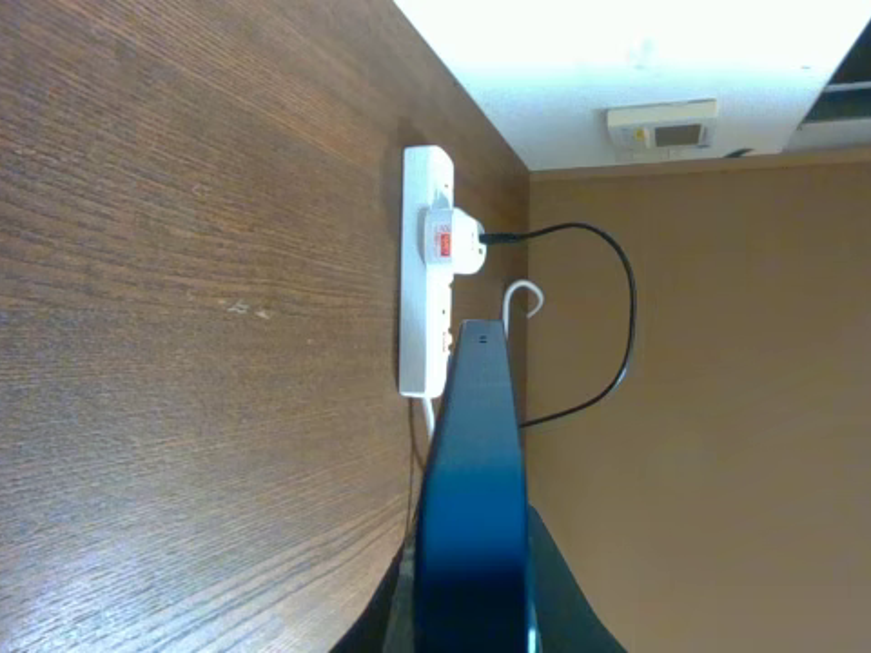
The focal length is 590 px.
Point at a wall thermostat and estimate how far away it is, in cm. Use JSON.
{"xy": [655, 129], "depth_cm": 69.3}
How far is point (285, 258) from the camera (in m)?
0.331
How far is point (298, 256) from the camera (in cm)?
34.2
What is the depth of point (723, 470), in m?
0.820
